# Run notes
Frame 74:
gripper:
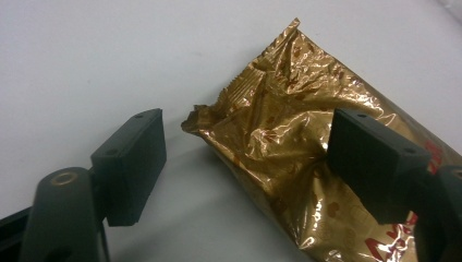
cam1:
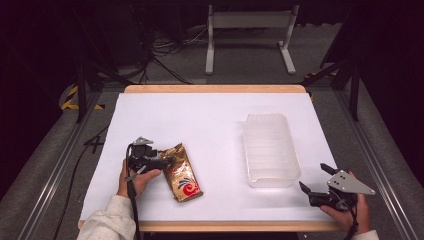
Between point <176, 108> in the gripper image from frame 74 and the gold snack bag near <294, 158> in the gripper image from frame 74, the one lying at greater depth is point <176, 108> in the gripper image from frame 74.
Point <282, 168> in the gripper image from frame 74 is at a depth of 10 centimetres.
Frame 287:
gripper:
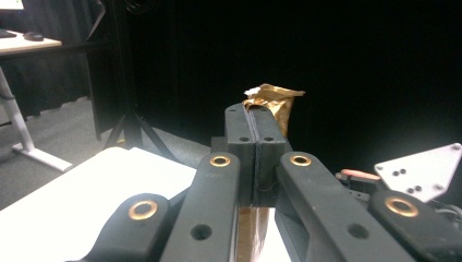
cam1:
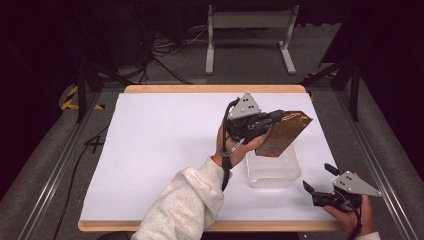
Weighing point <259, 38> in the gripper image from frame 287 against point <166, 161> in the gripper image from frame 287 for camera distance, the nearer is point <166, 161> in the gripper image from frame 287.
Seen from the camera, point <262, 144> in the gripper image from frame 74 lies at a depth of 10 centimetres.
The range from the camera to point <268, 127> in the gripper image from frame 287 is 10 centimetres.
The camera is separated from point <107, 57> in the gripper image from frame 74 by 11 centimetres.
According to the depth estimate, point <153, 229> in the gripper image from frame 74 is 9 centimetres from the camera.
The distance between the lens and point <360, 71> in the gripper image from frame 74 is 16 centimetres.
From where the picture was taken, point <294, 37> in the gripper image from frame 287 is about 102 centimetres away.
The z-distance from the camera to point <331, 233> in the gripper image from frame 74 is 9 centimetres.
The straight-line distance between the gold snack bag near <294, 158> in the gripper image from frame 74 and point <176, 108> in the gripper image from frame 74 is 6 centimetres.
